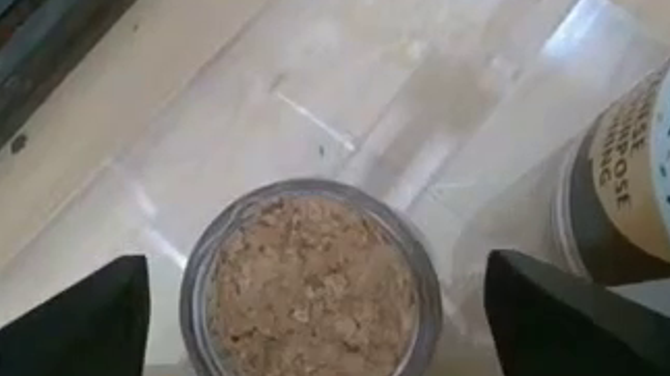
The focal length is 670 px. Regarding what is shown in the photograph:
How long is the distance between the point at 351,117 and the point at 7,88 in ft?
0.27

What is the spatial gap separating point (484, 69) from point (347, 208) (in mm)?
77

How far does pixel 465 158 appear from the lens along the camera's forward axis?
15.7 centimetres

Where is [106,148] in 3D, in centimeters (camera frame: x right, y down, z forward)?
(-5.5, -0.9, 15.7)

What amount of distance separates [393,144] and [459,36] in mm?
31

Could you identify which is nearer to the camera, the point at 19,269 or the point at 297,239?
the point at 297,239

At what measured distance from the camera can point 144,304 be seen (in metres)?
0.10

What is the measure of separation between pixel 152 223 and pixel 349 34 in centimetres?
6.5

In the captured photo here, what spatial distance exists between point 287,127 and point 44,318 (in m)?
0.09

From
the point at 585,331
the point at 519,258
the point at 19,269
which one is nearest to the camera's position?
the point at 585,331

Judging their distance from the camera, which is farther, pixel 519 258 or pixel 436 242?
pixel 436 242

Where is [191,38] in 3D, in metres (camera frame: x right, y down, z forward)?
(-0.036, -0.037, 0.163)

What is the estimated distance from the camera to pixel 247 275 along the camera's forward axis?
9.5 cm

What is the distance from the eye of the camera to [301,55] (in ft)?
0.53

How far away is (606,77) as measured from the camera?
161 millimetres

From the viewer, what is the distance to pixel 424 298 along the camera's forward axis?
9.8 centimetres

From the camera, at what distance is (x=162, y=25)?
163mm

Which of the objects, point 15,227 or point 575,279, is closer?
point 575,279

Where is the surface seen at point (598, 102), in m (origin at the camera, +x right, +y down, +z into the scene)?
(0.059, -0.020, 0.160)

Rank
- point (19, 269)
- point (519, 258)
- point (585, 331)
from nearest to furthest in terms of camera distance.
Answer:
1. point (585, 331)
2. point (519, 258)
3. point (19, 269)

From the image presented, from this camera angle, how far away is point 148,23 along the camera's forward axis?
6.43 inches

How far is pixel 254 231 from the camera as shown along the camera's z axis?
0.10 metres
